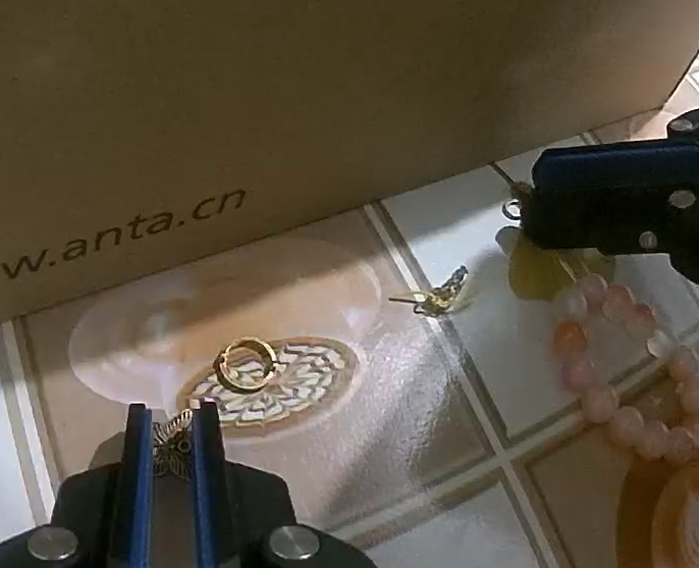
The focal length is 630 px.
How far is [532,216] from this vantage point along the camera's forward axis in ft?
0.557

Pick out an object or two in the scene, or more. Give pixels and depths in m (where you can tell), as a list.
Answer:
- torn cardboard box (128, 61): 0.087 m
- gold ring (246, 359)
- small gold earring (436, 296): 0.159 m
- pink bead bracelet (633, 367)

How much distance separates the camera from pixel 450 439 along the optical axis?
0.140m

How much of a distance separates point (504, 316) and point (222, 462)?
0.295 feet

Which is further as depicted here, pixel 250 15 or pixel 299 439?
pixel 299 439

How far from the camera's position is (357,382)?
14.2 centimetres

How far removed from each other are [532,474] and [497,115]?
0.092 metres

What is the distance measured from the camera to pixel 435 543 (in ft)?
0.416

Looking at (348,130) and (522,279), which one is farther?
(522,279)

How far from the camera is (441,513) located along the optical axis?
131mm

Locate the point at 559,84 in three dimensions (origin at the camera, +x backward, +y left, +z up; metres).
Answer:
(-0.168, -0.063, 0.055)

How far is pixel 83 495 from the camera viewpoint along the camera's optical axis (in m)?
0.085

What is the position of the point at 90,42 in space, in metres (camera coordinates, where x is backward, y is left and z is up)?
(-0.080, 0.036, 0.035)

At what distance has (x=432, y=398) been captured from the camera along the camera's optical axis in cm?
14.5

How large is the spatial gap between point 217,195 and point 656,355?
0.131 metres

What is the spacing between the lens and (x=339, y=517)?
0.125 m

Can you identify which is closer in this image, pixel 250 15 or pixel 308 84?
pixel 250 15

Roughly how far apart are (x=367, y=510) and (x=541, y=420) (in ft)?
0.164
